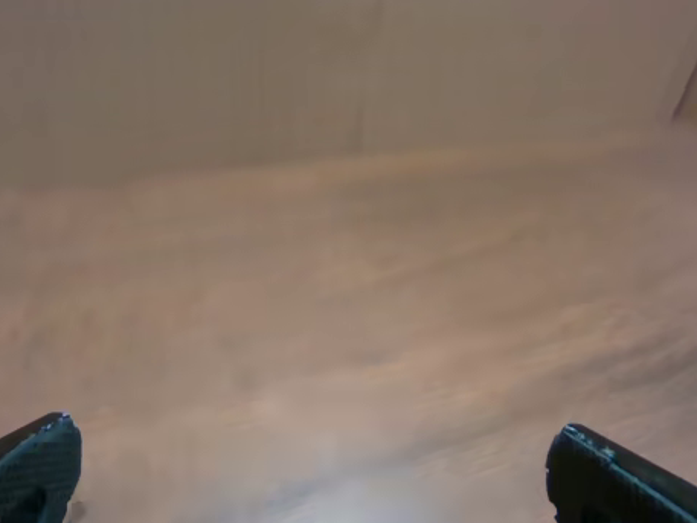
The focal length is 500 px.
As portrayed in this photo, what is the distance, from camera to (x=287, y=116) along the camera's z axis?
2.065 feet

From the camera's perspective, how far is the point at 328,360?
346mm

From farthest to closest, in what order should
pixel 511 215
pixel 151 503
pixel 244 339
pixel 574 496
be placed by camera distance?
pixel 511 215 → pixel 244 339 → pixel 151 503 → pixel 574 496

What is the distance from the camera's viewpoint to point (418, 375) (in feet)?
1.126

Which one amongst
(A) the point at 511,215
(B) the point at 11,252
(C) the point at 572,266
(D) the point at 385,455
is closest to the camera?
(D) the point at 385,455

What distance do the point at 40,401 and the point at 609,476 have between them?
31.7cm

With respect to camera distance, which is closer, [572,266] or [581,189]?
[572,266]

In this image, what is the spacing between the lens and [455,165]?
639mm

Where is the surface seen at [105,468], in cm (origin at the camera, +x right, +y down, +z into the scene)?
(-13.3, 11.4, 26.1)

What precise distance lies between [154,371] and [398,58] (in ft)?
1.666

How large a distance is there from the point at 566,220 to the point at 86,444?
49.5cm

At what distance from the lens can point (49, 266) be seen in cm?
39.7

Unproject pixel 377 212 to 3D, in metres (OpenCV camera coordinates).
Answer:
(0.029, -0.051, 0.521)

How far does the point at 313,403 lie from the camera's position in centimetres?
31.3

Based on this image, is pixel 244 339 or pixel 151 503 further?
pixel 244 339

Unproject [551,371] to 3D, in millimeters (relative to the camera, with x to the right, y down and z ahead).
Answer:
(144, 78, 360)

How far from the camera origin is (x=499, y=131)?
29.60 inches

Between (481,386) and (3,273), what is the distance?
1.248 ft

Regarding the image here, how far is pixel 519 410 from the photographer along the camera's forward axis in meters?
0.328

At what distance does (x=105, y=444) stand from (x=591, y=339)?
0.349 metres

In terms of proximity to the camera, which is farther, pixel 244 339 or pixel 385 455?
pixel 244 339

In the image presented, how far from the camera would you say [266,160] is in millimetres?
598

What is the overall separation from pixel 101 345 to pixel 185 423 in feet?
0.306
